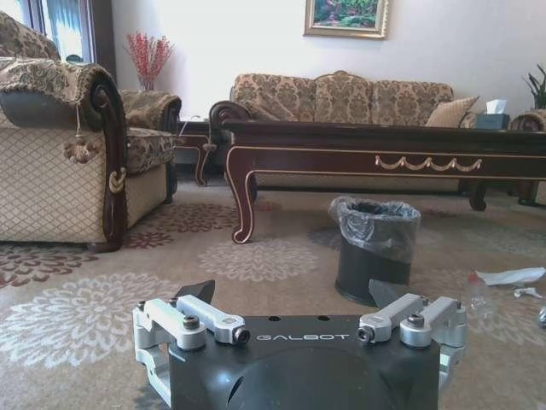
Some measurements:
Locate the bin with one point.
(375,251)

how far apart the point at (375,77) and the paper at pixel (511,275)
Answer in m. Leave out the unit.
2.67

